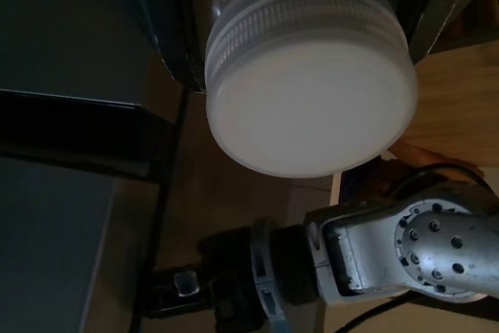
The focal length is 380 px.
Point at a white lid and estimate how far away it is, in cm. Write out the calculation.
Location: (311, 82)
Edges: (206, 77), (412, 68)
Size in the image = √((412 - 206)² + (77 - 68)²) = 206 px
True size ≈ 3.5 cm
Depth = focal length × true size / size in the image = 380 × 3.5 / 206 = 6.5 cm
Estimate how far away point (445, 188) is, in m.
0.214
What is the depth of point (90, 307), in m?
0.219
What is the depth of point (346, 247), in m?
0.229
